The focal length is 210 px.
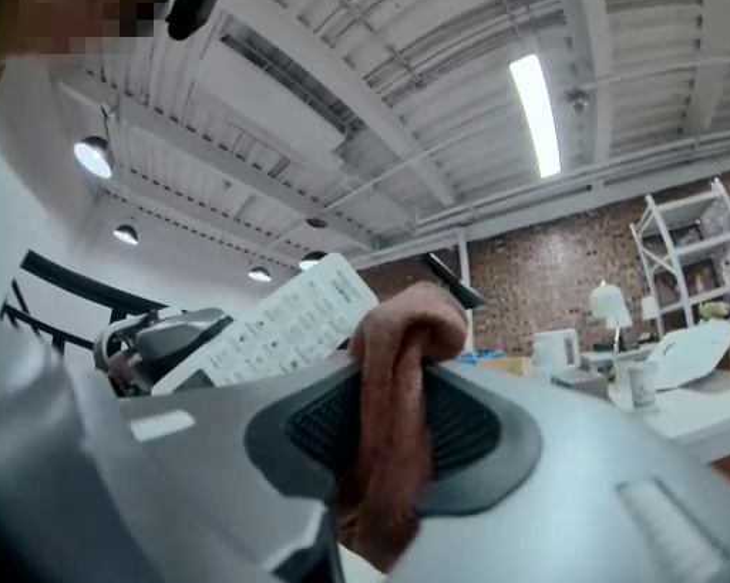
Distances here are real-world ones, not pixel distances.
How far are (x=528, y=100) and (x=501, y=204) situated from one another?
1.505 m

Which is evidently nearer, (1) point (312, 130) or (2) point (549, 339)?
(2) point (549, 339)

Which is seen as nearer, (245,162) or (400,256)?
(245,162)

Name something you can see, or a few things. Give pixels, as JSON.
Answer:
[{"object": "brown cloth", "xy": [393, 442]}]

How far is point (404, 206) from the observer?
2.953m

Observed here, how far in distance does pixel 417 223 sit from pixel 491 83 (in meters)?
1.995

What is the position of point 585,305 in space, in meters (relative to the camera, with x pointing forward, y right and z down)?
(1.577, 2.267, 0.247)

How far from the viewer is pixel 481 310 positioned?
2461 mm

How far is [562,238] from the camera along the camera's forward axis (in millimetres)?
1816

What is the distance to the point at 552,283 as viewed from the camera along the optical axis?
1.870m

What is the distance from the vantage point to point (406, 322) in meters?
0.094

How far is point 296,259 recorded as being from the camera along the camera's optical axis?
17.487ft

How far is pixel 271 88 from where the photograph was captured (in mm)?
1240

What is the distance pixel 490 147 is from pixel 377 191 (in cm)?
147.4

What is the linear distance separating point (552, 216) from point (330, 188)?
306.2cm

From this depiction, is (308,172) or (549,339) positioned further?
(308,172)

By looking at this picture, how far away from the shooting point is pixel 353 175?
2254 mm

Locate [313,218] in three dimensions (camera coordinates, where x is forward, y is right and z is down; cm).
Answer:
(287.6, -73.6, -100.5)
